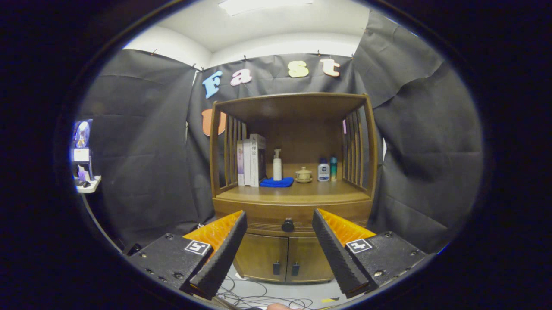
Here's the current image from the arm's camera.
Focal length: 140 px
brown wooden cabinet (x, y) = (293,202)
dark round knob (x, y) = (287,225)
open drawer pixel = Can't see any open drawer.
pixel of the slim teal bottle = (333,167)
